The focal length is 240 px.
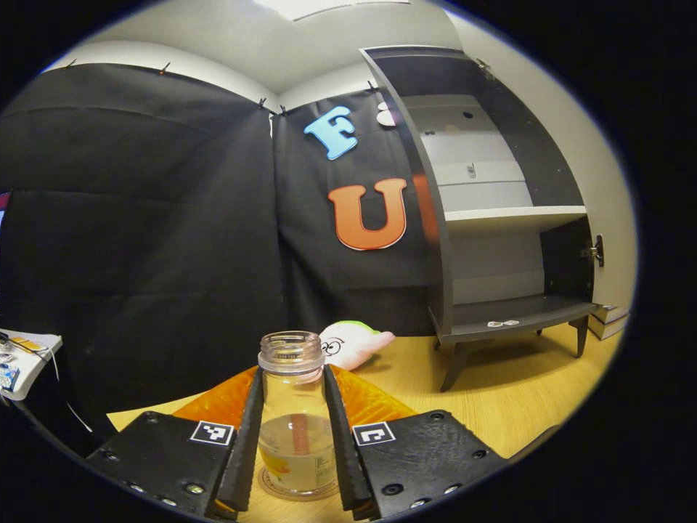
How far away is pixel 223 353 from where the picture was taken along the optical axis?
2.176ft

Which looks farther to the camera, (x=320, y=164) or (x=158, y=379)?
(x=320, y=164)

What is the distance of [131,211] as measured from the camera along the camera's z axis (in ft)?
1.465

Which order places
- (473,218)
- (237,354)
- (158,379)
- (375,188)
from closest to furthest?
(473,218) → (158,379) → (237,354) → (375,188)

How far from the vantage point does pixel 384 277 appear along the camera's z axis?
0.789 metres

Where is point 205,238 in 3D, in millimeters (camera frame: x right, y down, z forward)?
(-471, -90, 661)

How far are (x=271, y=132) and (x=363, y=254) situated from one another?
0.880m

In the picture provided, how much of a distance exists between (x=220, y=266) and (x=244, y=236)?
0.526ft

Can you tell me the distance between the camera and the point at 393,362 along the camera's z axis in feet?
1.665

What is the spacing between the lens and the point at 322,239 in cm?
88.7

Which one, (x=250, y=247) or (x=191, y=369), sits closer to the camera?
(x=191, y=369)

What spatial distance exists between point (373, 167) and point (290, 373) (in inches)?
35.68

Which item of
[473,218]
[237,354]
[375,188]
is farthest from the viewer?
[375,188]

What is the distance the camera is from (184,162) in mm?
590

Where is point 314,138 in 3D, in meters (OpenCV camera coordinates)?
(-0.134, -0.663, 0.953)

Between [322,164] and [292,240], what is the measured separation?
0.405 metres

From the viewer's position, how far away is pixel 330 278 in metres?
0.866

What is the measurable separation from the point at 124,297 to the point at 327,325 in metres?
0.746

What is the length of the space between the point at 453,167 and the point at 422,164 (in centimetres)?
32.0

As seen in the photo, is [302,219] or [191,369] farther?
[302,219]

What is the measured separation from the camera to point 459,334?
0.292 metres

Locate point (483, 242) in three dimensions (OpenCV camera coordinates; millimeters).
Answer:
(340, -51, 507)

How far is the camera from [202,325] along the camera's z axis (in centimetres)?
62.7
